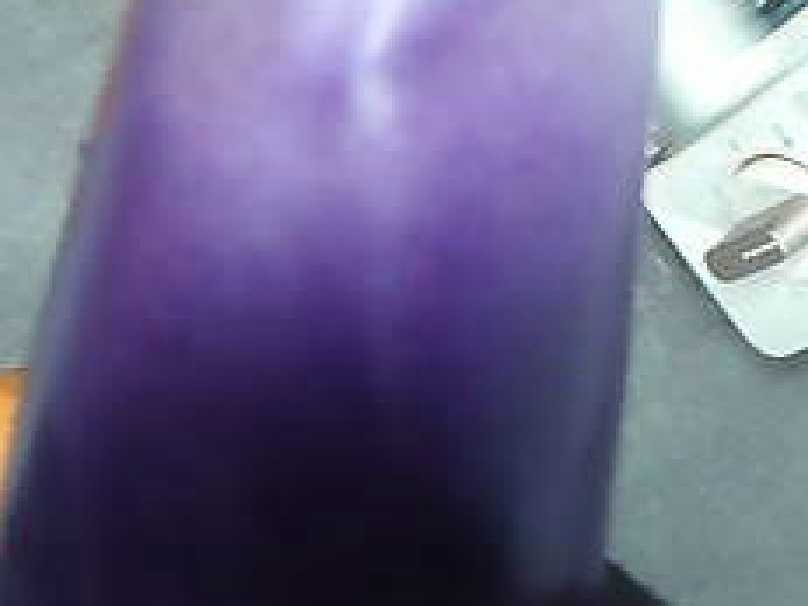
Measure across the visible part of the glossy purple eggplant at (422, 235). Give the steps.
Actual span ≈ 3.2 cm
Edge pixels: (71, 203), (636, 256)
Apparent span = √((636 − 71)² + (256 − 203)²) = 567 px
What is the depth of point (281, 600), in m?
0.080
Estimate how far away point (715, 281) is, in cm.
44.8
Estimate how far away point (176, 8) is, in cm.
8.3
